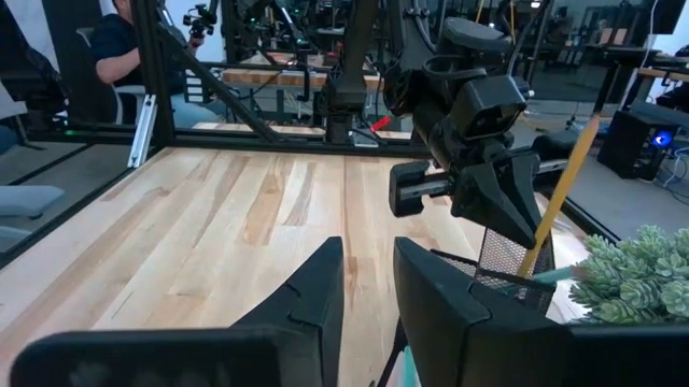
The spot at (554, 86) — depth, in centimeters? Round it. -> The spot at (554, 86) appears at a camera distance of 439 cm.
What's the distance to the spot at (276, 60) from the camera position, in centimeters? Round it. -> From where the picture was taken, the spot at (276, 60) is about 183 cm away.
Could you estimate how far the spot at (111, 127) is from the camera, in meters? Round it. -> The spot at (111, 127) appears at a camera distance of 0.76 m.
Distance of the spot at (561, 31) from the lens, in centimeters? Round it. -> Looking through the camera, the spot at (561, 31) is about 402 cm away.
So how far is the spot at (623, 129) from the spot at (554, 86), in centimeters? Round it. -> Straight-line distance, the spot at (623, 129) to the spot at (554, 86): 175 cm.
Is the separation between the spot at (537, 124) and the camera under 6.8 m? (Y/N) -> Y
